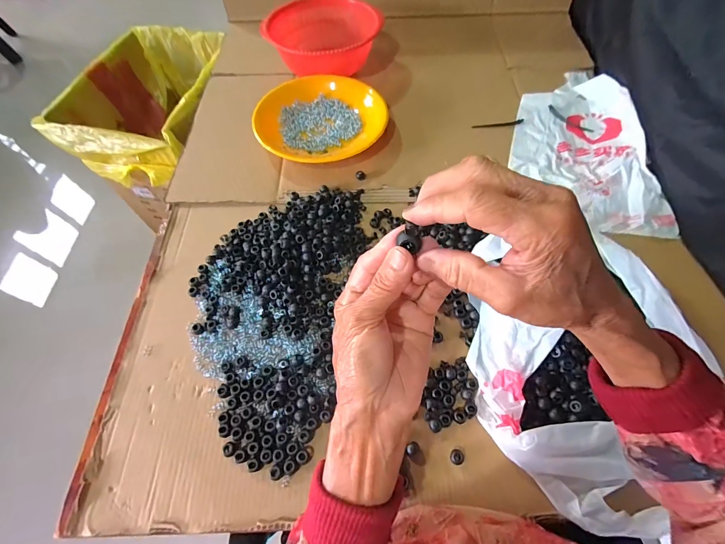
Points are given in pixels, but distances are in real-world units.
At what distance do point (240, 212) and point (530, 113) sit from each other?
1.914 ft

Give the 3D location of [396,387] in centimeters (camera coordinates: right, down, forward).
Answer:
(2.1, 7.2, 21.0)

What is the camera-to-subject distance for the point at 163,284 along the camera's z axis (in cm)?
50.1

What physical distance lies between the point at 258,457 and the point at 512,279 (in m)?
0.346

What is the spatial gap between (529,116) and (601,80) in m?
0.165

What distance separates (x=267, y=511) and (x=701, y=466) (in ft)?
1.222

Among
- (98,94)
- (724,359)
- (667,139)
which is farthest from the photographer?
(98,94)

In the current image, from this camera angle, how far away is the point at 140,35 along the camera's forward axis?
37.71 inches

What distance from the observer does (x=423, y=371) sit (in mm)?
225

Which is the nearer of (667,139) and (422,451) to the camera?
(422,451)

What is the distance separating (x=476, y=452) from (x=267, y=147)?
0.560 m

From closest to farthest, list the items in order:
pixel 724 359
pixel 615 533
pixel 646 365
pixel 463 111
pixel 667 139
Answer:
pixel 646 365
pixel 615 533
pixel 724 359
pixel 667 139
pixel 463 111

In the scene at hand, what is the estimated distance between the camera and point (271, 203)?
568 mm

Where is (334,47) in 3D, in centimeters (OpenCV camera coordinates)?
(-6.2, -51.0, 76.3)

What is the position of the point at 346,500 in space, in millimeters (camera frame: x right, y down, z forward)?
(-11, 151, 223)

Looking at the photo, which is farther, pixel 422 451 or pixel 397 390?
pixel 422 451

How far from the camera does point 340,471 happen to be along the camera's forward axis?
0.734ft

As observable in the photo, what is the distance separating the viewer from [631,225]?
53.3 cm

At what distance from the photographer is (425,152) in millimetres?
620

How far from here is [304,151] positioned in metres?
0.617

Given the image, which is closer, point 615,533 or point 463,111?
point 615,533

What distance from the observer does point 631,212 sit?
543 mm

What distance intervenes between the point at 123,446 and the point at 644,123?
2.951 ft
